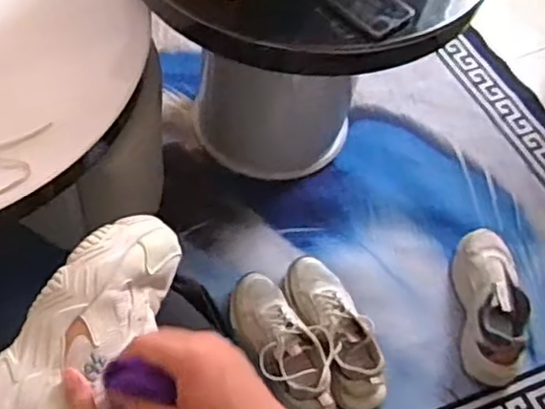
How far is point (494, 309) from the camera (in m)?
1.135
